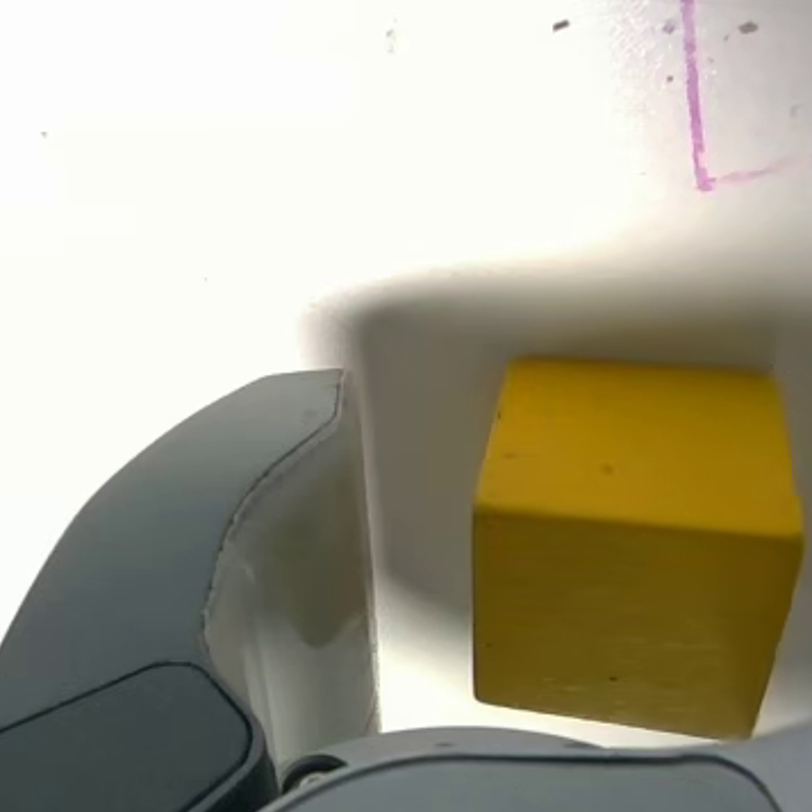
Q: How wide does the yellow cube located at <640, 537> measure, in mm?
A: 40
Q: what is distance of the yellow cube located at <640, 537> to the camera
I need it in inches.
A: 4.4
